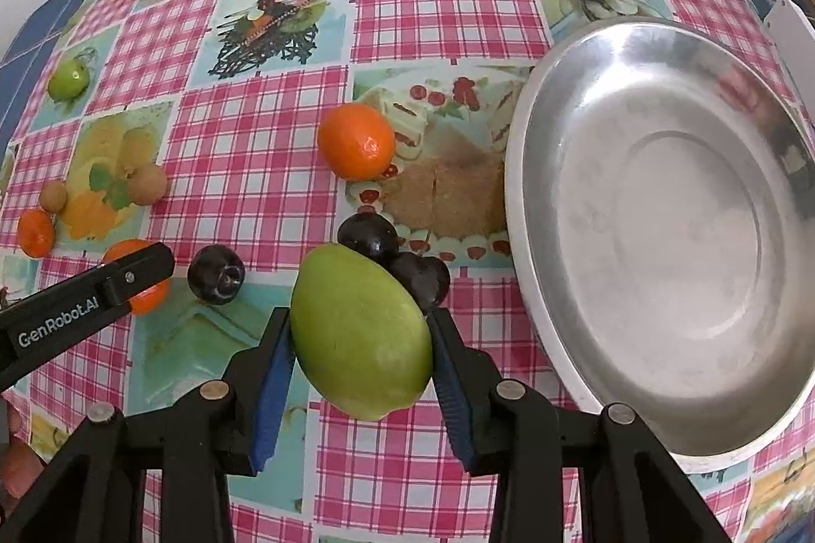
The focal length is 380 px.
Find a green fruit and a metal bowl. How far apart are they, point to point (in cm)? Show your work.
Green fruit: at (360, 333), depth ≈ 9.6 cm
Metal bowl: at (673, 234), depth ≈ 14.6 cm
Offset in the image plane ≈ 16.1 cm
Depth offset = 14.6 - 9.6 = 5.0 cm
Distance = √(offset in the image plane² + depth offset²) = √(16.1² + 5.0²) = 16.9 cm
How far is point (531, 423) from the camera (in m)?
0.064
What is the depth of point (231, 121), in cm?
22.4
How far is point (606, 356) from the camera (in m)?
0.137
